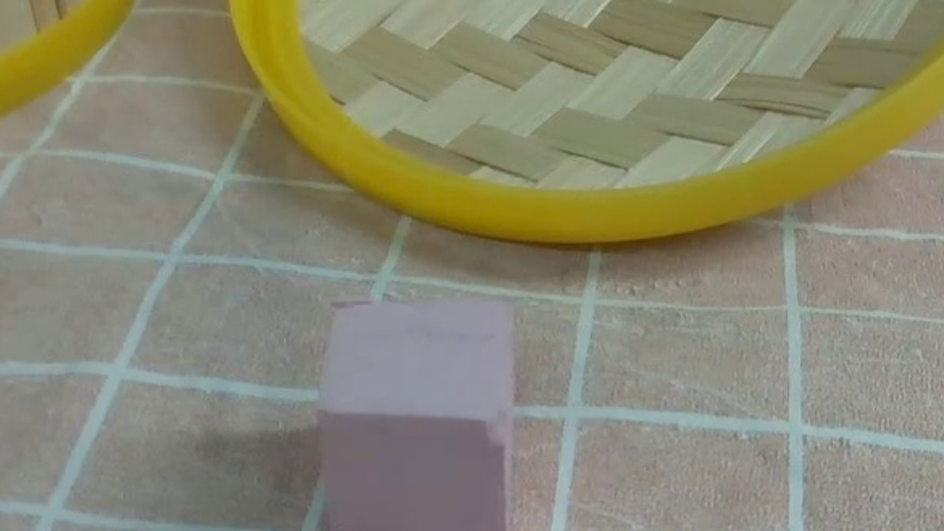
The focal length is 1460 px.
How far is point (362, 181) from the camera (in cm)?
36.6
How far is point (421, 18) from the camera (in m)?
0.419
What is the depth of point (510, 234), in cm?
35.6
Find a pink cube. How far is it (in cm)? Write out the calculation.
Pixel: (418, 365)
Endpoints: (320, 423), (512, 423)
Size in the image = 512 - 320 = 192 px
Physical size ≈ 3.5 cm
Distance from the camera = focal length * physical size / size in the image = 1460 * 3.5 / 192 = 26.6 cm
